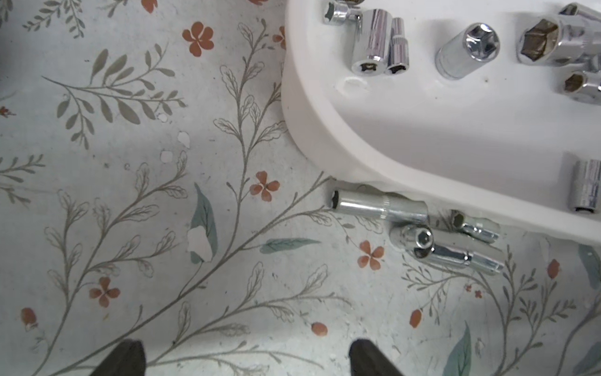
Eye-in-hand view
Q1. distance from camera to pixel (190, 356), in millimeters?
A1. 139

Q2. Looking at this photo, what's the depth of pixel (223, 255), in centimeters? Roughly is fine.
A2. 15

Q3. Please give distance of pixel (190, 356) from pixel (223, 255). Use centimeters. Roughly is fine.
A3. 4

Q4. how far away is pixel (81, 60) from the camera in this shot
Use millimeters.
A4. 139

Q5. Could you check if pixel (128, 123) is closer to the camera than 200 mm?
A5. yes

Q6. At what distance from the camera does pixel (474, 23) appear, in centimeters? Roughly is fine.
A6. 19

